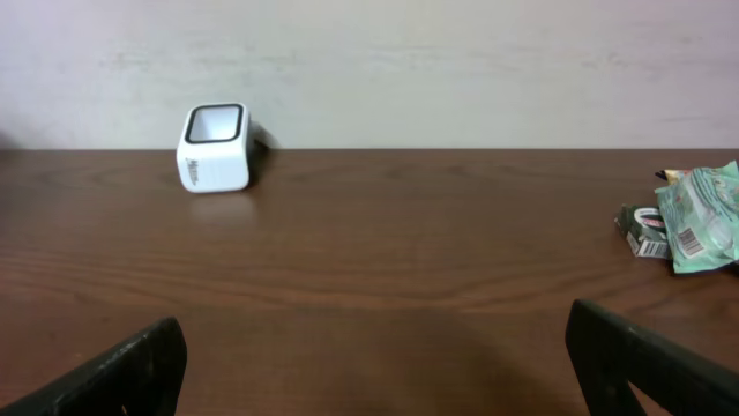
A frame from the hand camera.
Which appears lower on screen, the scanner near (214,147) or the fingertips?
The fingertips.
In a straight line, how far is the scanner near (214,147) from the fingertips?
43.2 centimeters.
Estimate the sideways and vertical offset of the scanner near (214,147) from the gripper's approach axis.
Left: 19.3 centimeters, then down: 5.5 centimeters.
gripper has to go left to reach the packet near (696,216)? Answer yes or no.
No.
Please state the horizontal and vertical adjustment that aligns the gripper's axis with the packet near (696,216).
Right: 29.9 centimeters, then down: 7.7 centimeters.
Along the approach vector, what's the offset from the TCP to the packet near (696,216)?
23.3 centimeters.
